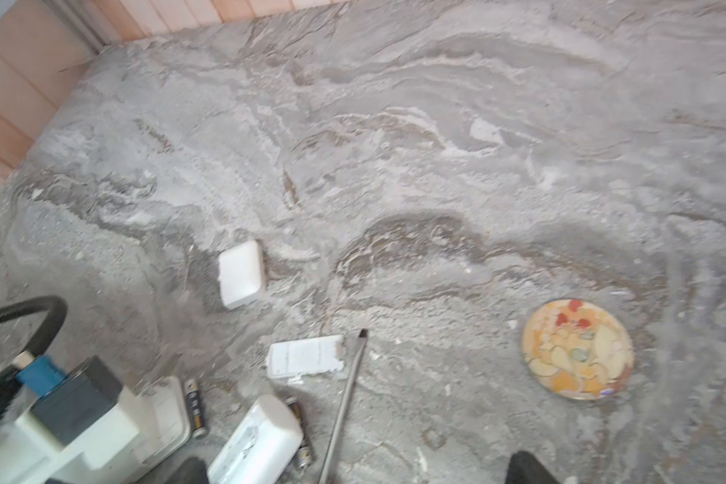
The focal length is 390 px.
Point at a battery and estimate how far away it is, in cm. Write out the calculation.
Pixel: (200, 429)
Opposite edges: (190, 379), (201, 437)
Apparent size = sqrt((201 - 190)^2 + (437 - 379)^2) = 59 px
Actual size ≈ 4.3 cm
Distance = focal length * actual size / apparent size = 390 * 4.3 / 59 = 28.4 cm
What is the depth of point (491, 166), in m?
0.313
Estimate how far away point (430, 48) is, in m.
0.404
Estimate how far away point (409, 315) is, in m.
0.279
